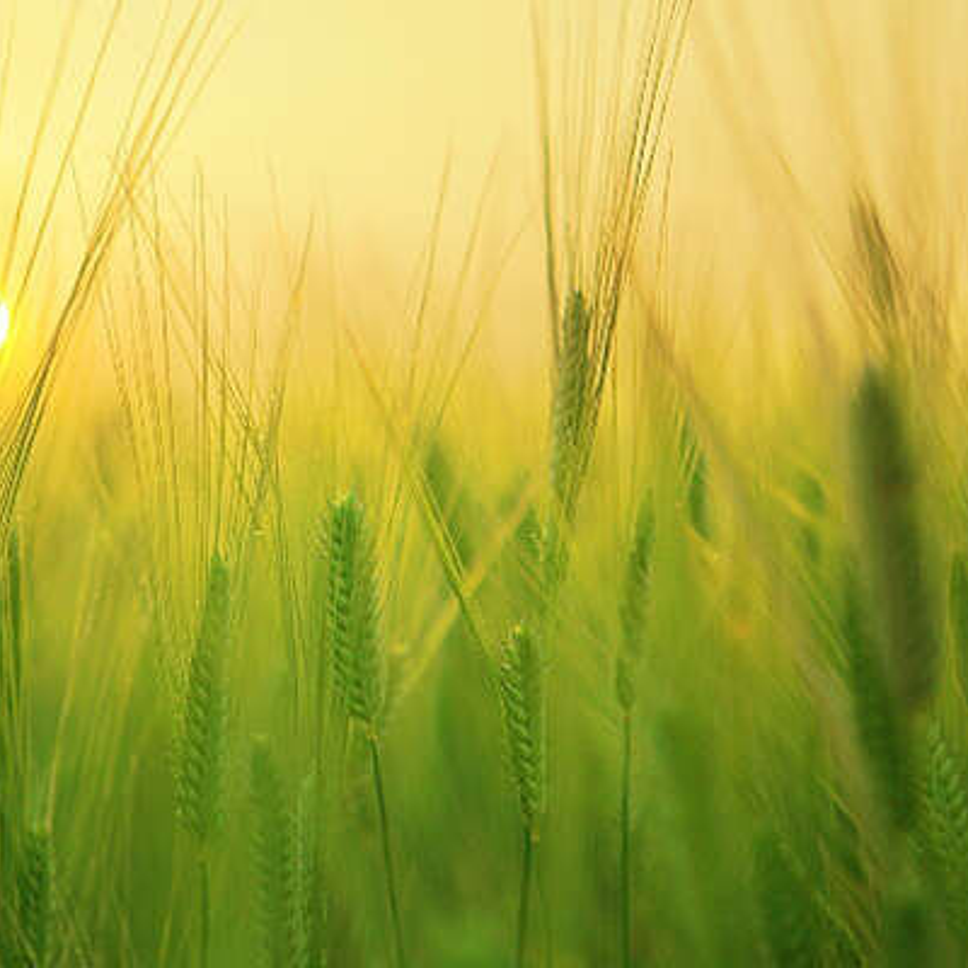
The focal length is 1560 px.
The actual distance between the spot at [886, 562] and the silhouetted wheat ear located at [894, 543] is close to 0.5cm.
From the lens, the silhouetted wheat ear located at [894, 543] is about 34.1cm away.
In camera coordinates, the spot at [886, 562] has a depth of 34.0cm.
